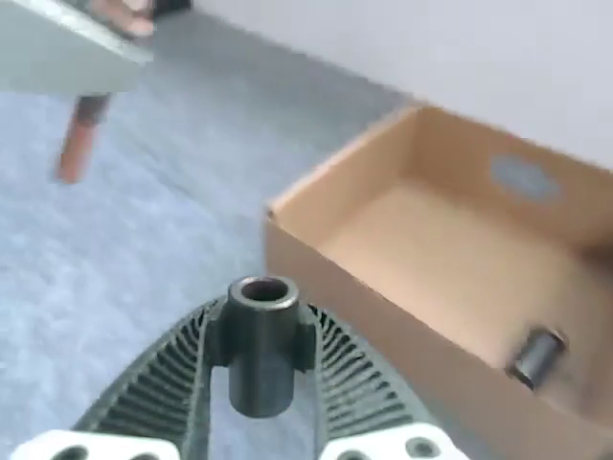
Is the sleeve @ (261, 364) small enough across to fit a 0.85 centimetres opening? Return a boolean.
false
